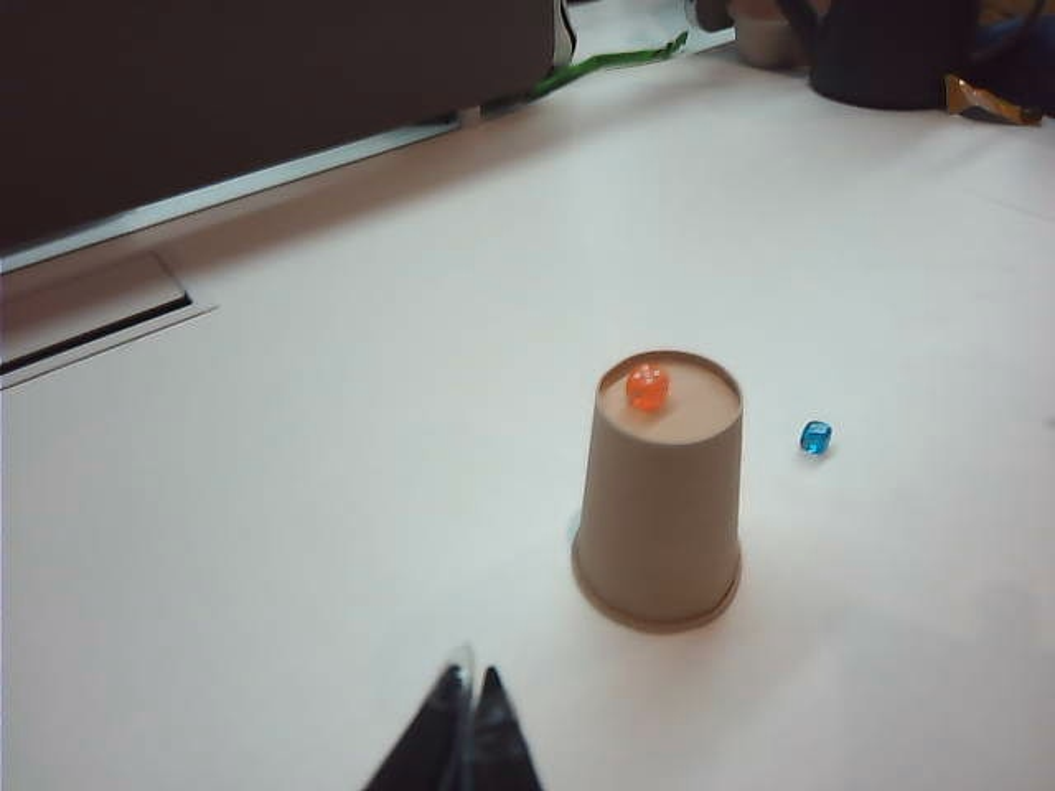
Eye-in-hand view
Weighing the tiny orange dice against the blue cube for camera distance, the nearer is the tiny orange dice.
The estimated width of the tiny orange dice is fifteen millimetres.
